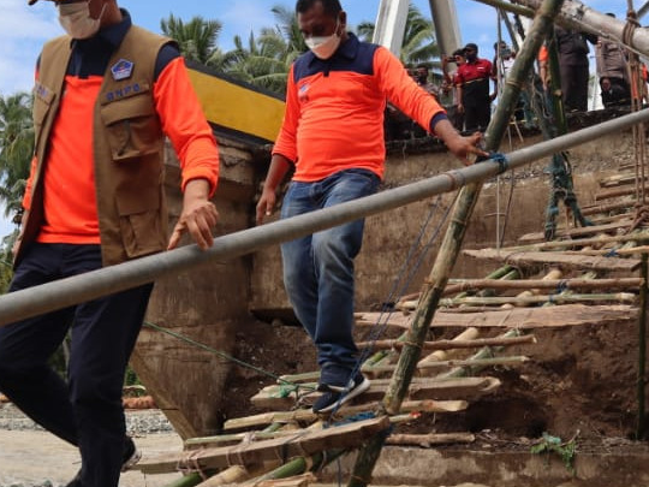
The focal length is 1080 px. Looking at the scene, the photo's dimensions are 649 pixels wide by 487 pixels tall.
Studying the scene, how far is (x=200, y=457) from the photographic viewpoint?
11.7 feet

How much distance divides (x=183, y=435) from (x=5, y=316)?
6.18 metres

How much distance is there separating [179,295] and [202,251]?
17.8ft

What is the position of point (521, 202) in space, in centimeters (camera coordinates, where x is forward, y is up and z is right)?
(804, 31, 145)

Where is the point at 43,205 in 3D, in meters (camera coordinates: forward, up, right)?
(3.03, 0.11, -0.79)

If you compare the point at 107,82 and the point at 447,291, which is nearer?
the point at 107,82

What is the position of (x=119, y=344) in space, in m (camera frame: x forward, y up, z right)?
(2.93, -0.27, -0.56)

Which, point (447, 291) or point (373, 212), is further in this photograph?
point (447, 291)

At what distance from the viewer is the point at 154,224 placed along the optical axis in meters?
2.94

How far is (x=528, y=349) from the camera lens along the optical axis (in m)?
7.43

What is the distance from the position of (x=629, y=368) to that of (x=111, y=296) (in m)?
5.33

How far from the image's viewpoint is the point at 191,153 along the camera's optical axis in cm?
288

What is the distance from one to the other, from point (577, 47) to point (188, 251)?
25.2 ft

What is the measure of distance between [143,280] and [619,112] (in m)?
6.29

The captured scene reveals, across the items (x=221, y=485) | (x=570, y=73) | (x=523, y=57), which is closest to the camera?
(x=221, y=485)

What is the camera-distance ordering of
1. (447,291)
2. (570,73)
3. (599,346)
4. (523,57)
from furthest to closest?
(570,73)
(599,346)
(447,291)
(523,57)

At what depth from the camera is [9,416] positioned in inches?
830

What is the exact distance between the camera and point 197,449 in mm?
3860

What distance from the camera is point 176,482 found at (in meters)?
3.67

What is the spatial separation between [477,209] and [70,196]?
5606 millimetres

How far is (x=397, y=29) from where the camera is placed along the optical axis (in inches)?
605

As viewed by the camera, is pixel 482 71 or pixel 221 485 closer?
pixel 221 485

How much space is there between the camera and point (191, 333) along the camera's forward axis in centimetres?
804
